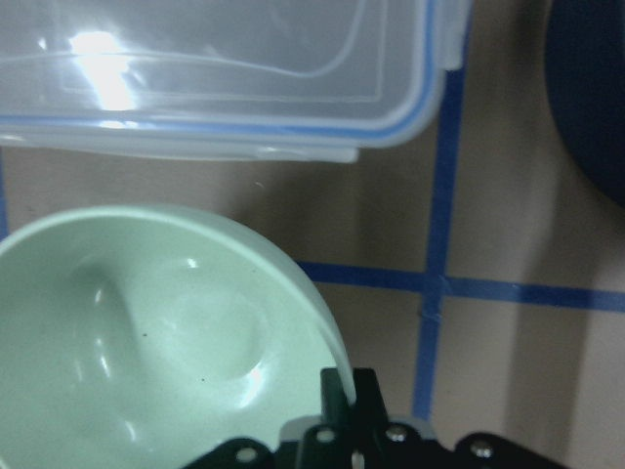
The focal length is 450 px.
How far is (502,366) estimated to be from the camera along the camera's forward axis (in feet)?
0.732

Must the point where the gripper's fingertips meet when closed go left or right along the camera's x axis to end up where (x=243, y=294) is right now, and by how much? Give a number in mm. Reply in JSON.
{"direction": "left", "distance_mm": 40}

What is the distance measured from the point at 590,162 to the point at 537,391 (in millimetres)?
113

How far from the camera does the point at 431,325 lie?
8.79 inches

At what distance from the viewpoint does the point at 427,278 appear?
22.1 centimetres

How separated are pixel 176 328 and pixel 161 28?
13.9 centimetres

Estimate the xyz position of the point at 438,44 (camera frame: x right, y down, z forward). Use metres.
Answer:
(0.037, -0.056, 0.135)

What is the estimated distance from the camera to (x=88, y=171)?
0.236 meters

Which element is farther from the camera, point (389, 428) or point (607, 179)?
point (607, 179)

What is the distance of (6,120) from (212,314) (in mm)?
102

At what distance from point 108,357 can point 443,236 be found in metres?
0.156

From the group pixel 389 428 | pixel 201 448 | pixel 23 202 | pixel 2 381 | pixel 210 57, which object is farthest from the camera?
pixel 23 202

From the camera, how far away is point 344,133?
0.463 feet

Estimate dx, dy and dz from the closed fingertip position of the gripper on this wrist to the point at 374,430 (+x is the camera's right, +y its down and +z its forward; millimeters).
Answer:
(4, -7, -43)

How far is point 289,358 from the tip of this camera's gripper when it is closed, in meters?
0.030

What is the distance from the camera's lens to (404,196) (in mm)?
216

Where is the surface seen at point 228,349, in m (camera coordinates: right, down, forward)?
(-0.037, 0.049, 0.193)

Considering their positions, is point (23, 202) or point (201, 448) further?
point (23, 202)

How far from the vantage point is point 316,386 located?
166 millimetres

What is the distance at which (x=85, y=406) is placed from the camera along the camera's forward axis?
175 mm

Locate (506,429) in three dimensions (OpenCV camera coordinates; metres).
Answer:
(0.097, 0.098, 0.228)

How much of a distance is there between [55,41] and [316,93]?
0.437 feet

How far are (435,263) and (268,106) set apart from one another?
11.0 cm

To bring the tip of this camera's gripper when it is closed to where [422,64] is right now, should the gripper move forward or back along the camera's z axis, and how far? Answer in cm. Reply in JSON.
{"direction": "back", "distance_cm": 2.4}

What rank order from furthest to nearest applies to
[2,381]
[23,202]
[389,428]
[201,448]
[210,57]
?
1. [23,202]
2. [210,57]
3. [201,448]
4. [2,381]
5. [389,428]

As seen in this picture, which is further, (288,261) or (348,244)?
(348,244)

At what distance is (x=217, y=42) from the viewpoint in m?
0.211
